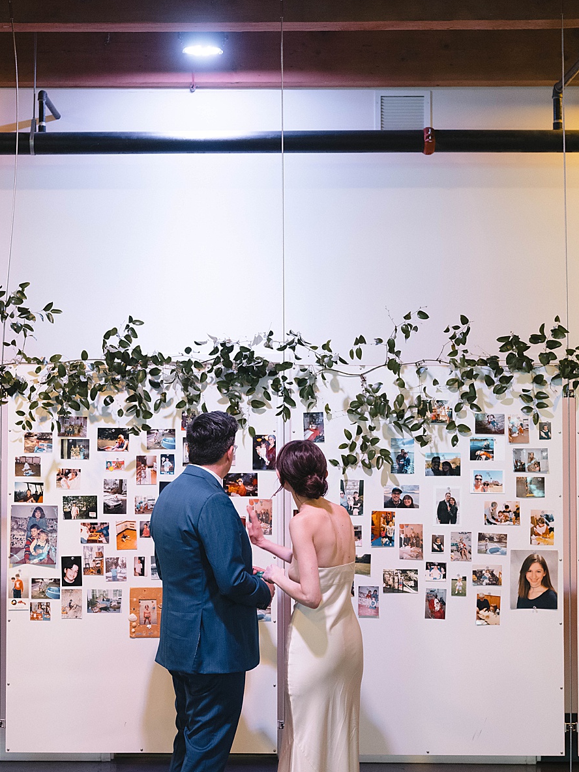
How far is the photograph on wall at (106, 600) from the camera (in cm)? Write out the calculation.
Endpoints: (86, 600), (121, 600)
Real size ≈ 18.7 cm
Apparent size = 121 - 86 = 35 px
Focal length ≈ 840 px
Depth = focal length × real size / apparent size = 840 × 18.7 / 35 = 448.8 cm
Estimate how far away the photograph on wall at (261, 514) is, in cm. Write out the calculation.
Endpoints: (264, 498), (264, 534)
Real size ≈ 19.3 cm
Apparent size = 534 - 498 = 36 px
Depth = focal length × real size / apparent size = 840 × 19.3 / 36 = 450.3 cm
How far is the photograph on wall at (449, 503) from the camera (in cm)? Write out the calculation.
Endpoints: (447, 487), (446, 524)
Real size ≈ 20.1 cm
Apparent size = √((447 - 446)² + (524 - 487)²) = 37 px
Depth = focal length × real size / apparent size = 840 × 20.1 / 37 = 456.3 cm
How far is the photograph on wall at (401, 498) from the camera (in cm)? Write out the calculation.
Endpoints: (383, 496), (418, 496)
Real size ≈ 19.0 cm
Apparent size = 418 - 383 = 35 px
Depth = focal length × real size / apparent size = 840 × 19.0 / 35 = 456.0 cm
